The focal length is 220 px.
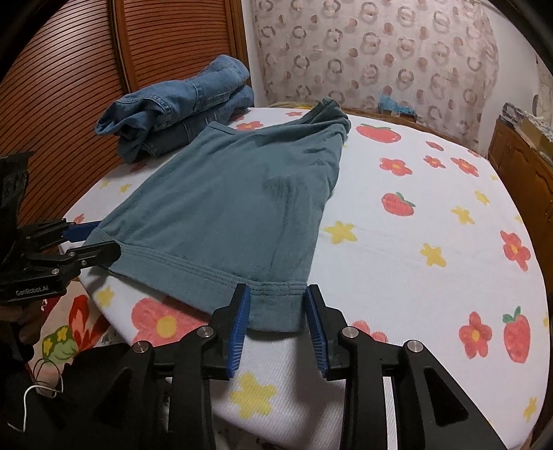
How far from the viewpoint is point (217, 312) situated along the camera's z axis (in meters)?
0.09

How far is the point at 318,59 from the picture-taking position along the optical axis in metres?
1.57

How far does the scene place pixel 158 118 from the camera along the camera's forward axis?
27.3cm

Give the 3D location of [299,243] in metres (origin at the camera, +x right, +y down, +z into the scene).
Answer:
(0.016, 0.013, 0.157)

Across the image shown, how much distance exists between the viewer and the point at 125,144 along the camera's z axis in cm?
30.0

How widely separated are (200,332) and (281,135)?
0.27m

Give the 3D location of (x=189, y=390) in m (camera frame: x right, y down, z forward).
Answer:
(-0.026, 0.048, 0.049)

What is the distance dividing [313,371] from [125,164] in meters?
0.44

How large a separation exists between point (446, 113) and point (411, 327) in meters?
2.06

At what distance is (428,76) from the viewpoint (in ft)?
3.91

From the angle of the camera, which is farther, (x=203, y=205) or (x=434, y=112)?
(x=434, y=112)

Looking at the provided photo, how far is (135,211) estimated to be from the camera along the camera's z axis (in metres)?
0.21

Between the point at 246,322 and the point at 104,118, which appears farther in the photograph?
the point at 104,118

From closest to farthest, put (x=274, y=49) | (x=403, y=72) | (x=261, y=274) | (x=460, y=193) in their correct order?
(x=261, y=274)
(x=460, y=193)
(x=403, y=72)
(x=274, y=49)

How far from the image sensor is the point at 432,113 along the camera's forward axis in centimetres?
137.5

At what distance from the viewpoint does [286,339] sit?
11.7 centimetres

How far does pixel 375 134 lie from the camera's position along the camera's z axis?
0.31m

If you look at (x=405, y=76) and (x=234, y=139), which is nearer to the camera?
(x=234, y=139)

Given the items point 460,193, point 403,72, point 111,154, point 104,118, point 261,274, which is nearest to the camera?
point 261,274

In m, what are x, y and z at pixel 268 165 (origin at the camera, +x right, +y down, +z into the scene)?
(-0.008, -0.065, 0.240)

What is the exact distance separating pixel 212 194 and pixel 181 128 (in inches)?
7.43

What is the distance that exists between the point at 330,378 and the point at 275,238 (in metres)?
0.11

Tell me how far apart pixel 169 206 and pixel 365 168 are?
0.22 m
